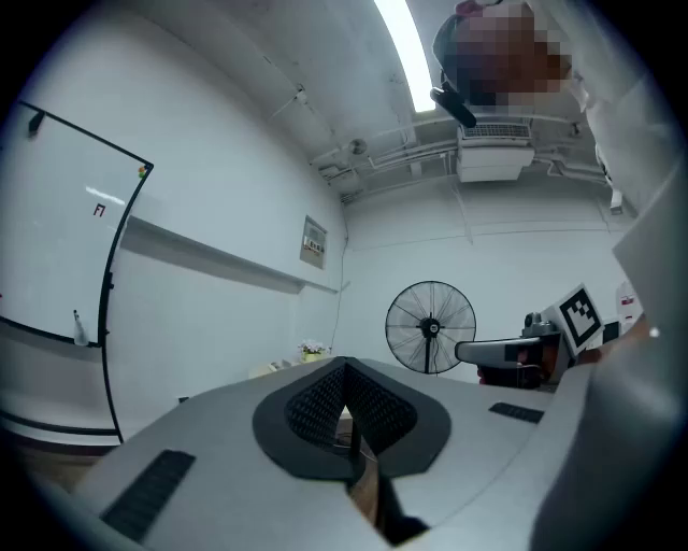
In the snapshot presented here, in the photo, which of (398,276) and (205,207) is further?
(398,276)

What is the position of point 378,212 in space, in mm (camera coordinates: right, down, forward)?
(543, -1016, 2415)

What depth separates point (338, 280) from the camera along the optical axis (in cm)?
231.2

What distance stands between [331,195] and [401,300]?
1.907 metres

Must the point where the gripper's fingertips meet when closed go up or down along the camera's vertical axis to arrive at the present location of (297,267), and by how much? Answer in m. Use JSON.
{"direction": "up", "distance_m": 0.147}

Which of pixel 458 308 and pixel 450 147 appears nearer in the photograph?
pixel 458 308

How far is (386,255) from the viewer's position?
221.8cm

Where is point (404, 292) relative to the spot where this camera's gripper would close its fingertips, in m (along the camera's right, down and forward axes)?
(0.521, 0.084, 1.253)

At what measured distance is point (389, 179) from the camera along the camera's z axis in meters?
2.332

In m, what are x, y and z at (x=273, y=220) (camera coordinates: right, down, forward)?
(-0.648, -0.517, 1.354)

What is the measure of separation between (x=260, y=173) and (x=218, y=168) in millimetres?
408

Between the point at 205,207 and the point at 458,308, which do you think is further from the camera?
the point at 458,308

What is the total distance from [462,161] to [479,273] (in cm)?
137.9

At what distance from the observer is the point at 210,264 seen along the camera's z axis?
0.975m

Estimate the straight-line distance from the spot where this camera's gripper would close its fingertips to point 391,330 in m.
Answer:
1.362

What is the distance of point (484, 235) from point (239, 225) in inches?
103.65

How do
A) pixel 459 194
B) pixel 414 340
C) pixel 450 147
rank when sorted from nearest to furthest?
pixel 414 340 < pixel 450 147 < pixel 459 194

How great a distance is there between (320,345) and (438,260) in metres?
1.713

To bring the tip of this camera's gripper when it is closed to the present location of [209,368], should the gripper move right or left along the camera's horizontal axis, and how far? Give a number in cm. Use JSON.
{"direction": "left", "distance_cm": 98.9}

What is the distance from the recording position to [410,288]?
1363 mm

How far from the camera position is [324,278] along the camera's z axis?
2002mm

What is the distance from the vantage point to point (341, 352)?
218.6 cm

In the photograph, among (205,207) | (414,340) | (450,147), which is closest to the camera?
(205,207)

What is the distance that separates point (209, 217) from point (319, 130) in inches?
62.23

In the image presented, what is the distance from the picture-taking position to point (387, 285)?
2117mm

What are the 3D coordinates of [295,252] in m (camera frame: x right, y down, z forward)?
(-0.503, -0.247, 1.585)

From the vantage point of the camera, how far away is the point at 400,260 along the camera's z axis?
2.108 meters
